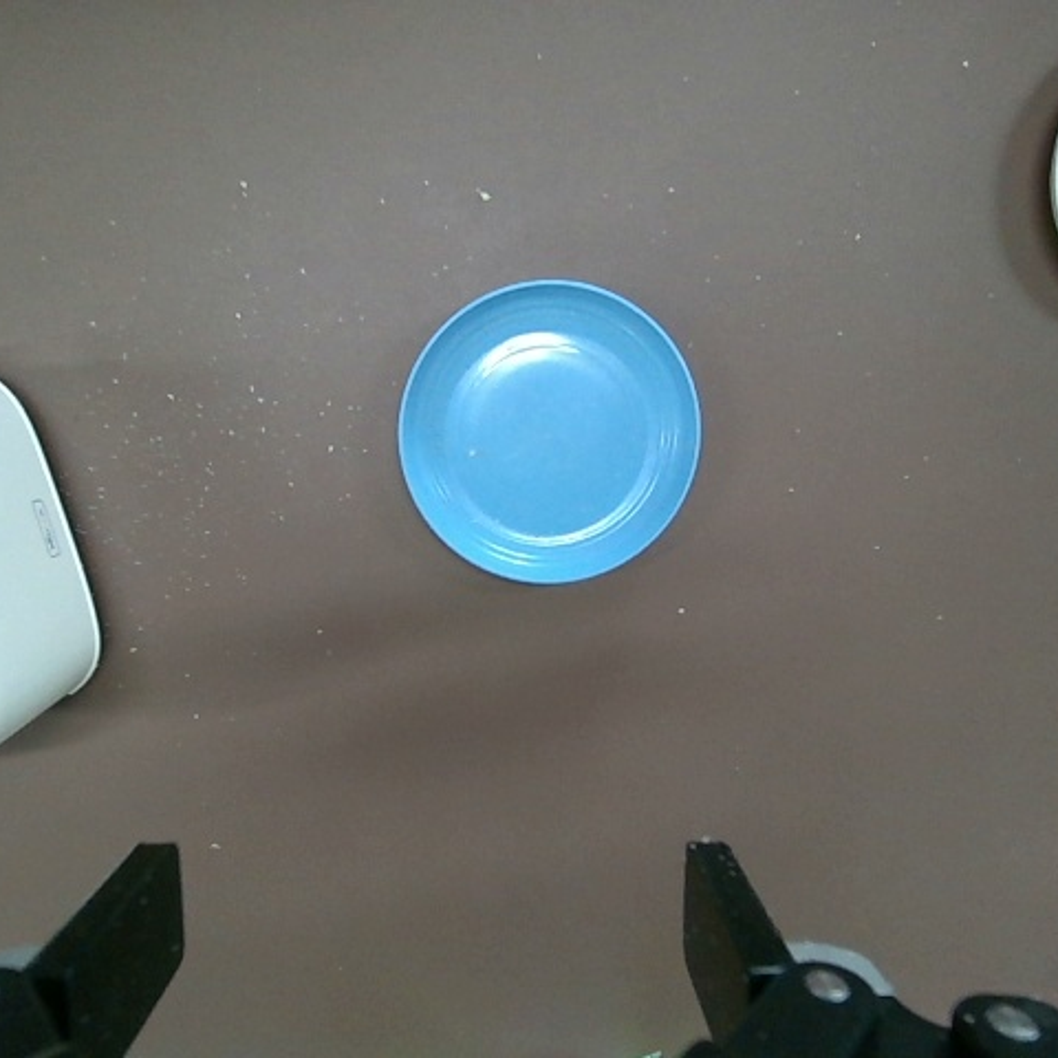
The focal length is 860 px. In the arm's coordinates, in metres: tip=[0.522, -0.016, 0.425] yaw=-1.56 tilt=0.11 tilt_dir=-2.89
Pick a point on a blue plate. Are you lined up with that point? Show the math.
Blue plate: at (549, 417)
Going straight down, the gripper lands at: (457, 509)
Offset right in the image ≈ 0.063 m
Offset up in the image ≈ 0.059 m
Image right, in the arm's axes = (cos(yaw), sin(yaw)) = (cos(-1.56), sin(-1.56)) = (0.011, -1.000)
Image up, in the arm's axes = (-sin(yaw), cos(yaw)) = (1.000, 0.011)
Move = offset right × image right + offset up × image up = 0.063 × (0.011, -1.000) + 0.059 × (1.000, 0.011) = (0.060, -0.062) m
Target = tip + move = (0.522, -0.016) + (0.060, -0.062) = (0.582, -0.078) m
Length of the move = √(0.060² + (-0.062)²) = 0.086 m
Lined up (within 0.02 m)? 0.086 ≥ 0.02, so no
